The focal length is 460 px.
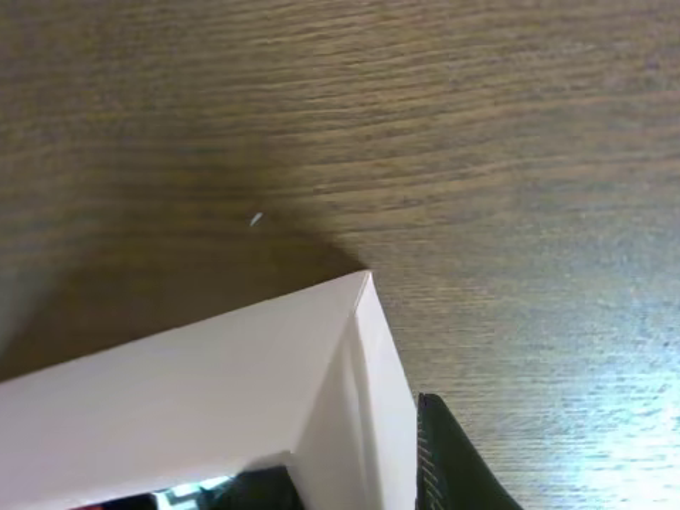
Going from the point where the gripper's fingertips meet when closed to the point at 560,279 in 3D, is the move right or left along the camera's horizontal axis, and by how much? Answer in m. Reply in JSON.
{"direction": "right", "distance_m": 0.072}

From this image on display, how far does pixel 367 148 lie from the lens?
15.4 centimetres

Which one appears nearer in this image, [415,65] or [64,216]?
[415,65]

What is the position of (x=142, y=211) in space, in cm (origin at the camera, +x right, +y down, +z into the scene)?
(-7.3, -1.6, 17.1)

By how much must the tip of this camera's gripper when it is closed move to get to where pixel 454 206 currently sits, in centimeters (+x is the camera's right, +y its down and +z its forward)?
(3.6, -5.1, 5.9)

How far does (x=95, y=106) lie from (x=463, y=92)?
0.129 metres

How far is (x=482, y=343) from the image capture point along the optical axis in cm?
16.3

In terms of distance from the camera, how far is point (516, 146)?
0.483 feet

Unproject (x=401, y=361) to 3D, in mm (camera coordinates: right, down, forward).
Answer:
(23, 39, 169)

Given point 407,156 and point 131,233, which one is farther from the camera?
point 131,233

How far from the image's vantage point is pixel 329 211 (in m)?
0.161

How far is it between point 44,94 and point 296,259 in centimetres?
11.0

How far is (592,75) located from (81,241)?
0.619ft

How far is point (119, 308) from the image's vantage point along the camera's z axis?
181mm

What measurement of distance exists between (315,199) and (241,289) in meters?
0.044

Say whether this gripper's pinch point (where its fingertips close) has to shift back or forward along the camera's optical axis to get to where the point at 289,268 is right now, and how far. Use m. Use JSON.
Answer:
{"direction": "forward", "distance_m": 0.073}

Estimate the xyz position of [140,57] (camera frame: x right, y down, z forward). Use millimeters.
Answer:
(-69, -68, 160)

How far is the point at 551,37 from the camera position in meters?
0.139

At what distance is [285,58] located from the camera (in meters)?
0.152

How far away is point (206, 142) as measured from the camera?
0.533ft

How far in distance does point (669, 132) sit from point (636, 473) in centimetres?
12.2

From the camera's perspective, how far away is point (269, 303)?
0.548ft

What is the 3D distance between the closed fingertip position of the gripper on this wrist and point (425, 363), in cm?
7.8

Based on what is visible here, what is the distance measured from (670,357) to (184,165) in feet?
0.600
